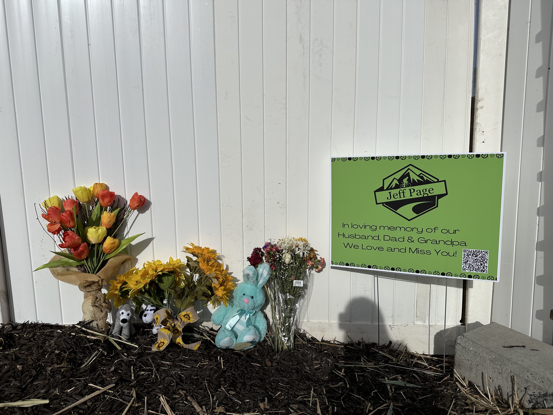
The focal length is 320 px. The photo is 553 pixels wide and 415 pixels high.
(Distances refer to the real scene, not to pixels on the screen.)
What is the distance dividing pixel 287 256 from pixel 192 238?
0.77 metres

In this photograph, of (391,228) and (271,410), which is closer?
(271,410)

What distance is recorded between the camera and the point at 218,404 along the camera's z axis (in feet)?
5.82

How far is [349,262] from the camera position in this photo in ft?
7.35

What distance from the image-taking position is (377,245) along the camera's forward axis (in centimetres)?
216

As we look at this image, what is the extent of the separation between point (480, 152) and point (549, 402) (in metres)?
1.44

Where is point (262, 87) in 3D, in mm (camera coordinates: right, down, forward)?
(-97, -852, 2246)

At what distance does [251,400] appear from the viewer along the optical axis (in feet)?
5.95

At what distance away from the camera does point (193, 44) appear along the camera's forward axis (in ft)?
7.32

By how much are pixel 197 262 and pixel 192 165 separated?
2.34 feet

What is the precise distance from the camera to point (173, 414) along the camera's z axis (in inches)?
67.0

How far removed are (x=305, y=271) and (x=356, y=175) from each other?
0.76m

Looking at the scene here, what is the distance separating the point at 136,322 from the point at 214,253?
0.88 metres

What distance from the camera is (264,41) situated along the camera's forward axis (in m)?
2.21

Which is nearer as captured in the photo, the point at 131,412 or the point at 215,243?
the point at 131,412

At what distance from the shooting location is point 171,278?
2.23 m

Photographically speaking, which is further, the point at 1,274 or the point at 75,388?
the point at 1,274

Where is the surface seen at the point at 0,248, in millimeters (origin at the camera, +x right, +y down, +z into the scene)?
(-2099, 310, 2410)

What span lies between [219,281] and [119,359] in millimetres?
807

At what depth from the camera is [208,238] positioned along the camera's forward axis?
7.92 ft

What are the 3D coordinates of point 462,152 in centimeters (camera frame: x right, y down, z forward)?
(130, -38, 220)
